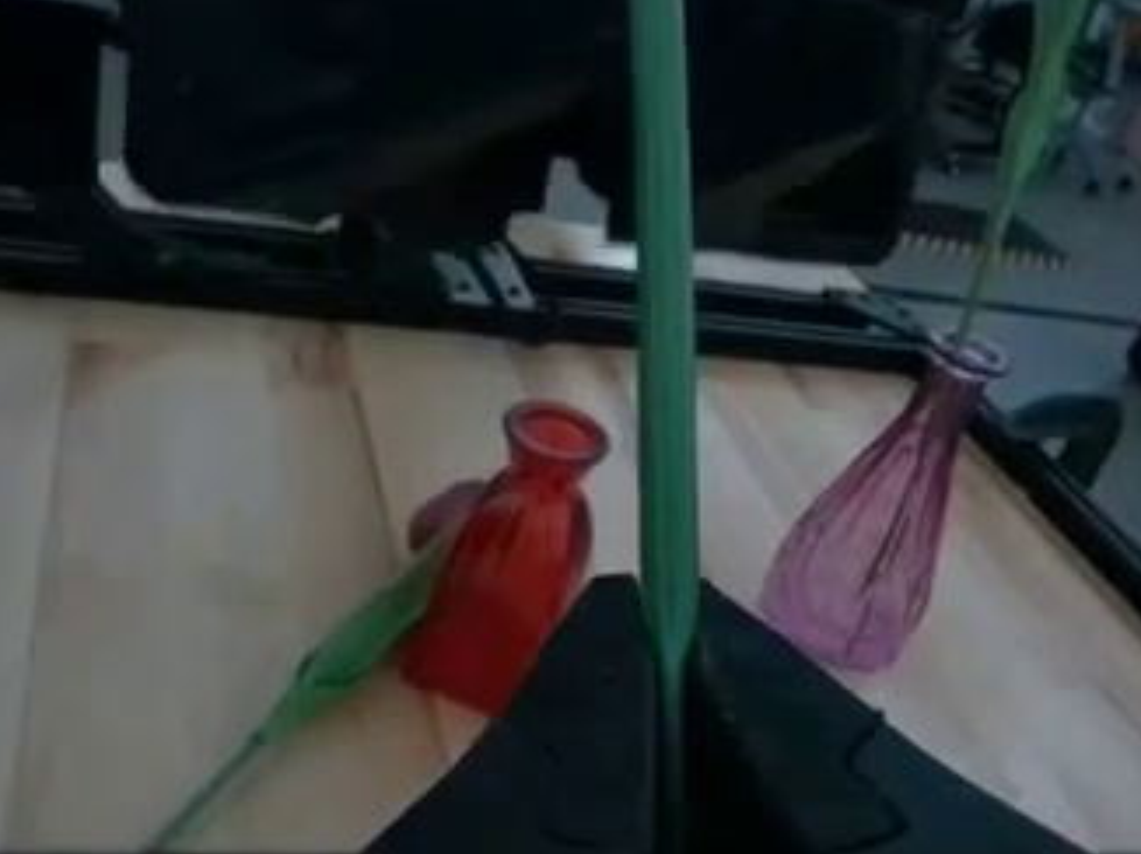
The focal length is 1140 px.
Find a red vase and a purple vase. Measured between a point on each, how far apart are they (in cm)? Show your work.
Red vase: at (512, 579), depth: about 39.1 cm
Purple vase: at (855, 565), depth: about 47.8 cm
Difference across the image: about 14.1 cm
Depth difference = 47.8 - 39.1 = 8.7 cm
Total distance = sqrt(difference across the image^2 + depth difference^2) = sqrt(14.1^2 + 8.7^2) = 16.6 cm
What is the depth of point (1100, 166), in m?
5.06
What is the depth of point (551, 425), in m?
0.39
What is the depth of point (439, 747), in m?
0.40
